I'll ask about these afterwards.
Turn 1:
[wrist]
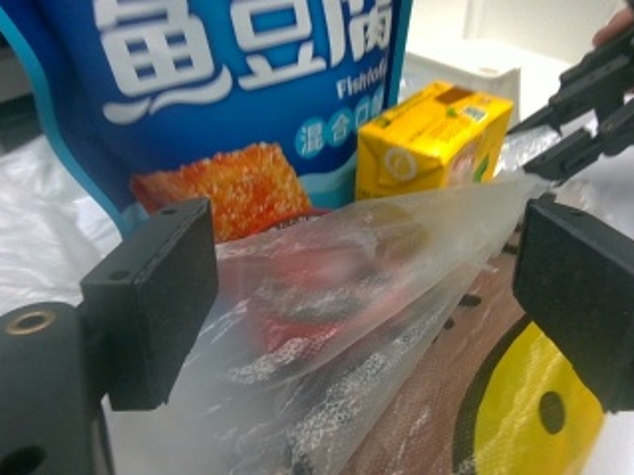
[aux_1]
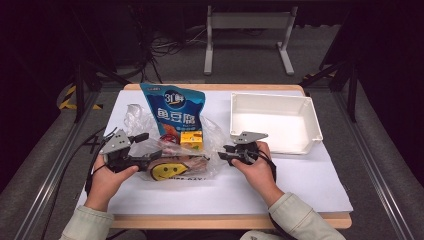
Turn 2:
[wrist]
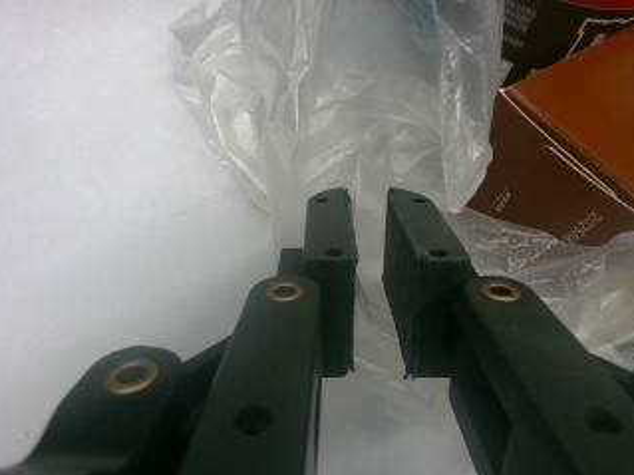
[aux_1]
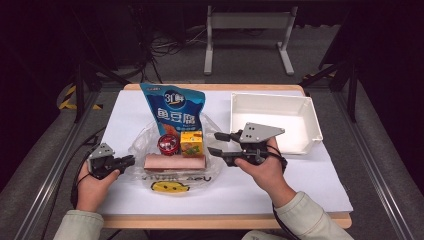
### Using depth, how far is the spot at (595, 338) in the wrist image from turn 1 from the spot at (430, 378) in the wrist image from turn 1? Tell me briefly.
I get 80 millimetres.

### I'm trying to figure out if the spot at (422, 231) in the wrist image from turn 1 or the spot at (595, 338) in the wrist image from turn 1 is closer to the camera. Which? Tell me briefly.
The spot at (595, 338) in the wrist image from turn 1, it seems.

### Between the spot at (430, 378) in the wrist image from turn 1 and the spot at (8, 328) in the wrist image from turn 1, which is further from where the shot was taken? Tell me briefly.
The spot at (430, 378) in the wrist image from turn 1 sits farther back.

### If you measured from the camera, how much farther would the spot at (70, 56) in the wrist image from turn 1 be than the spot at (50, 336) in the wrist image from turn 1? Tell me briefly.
Roughly 74 millimetres farther from the camera.

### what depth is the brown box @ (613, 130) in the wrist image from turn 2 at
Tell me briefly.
Looks like 100 millimetres.

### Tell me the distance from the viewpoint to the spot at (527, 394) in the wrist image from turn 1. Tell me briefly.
About 136 millimetres from the camera.

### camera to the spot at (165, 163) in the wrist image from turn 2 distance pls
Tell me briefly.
The depth is 154 millimetres.

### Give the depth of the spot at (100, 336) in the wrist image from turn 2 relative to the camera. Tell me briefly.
Around 121 millimetres.

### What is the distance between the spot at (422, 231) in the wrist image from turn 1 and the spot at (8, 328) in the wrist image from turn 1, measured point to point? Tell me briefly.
Somewhere around 141 millimetres.

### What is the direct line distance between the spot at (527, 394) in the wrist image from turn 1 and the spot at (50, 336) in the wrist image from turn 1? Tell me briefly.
The distance is about 134 millimetres.

